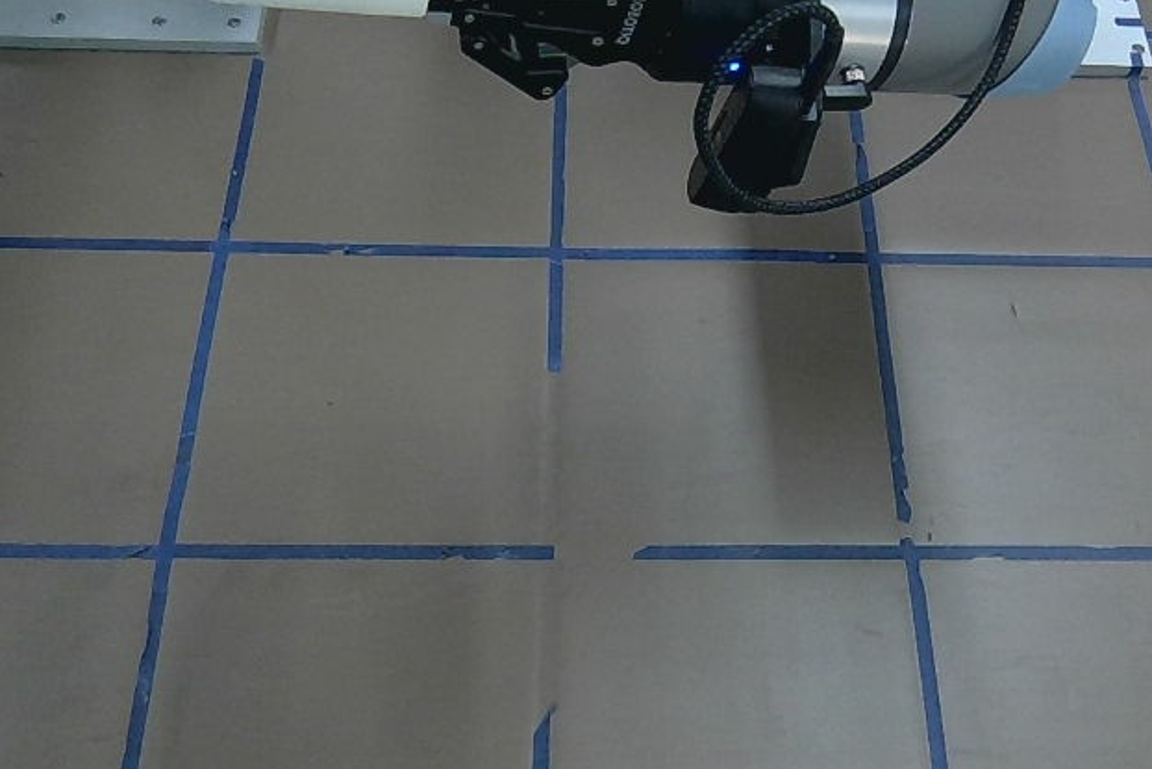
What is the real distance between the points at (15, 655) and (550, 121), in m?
0.538
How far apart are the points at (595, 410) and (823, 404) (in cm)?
16.1
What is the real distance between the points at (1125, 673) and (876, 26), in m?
0.480
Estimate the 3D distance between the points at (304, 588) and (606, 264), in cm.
31.8
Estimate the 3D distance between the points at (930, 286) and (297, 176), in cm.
49.1
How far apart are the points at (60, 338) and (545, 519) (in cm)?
37.2
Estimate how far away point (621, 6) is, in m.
0.547
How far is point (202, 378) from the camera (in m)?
0.905
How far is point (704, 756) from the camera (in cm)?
79.4
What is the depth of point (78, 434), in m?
0.873
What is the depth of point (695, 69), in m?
0.569
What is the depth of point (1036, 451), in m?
0.904
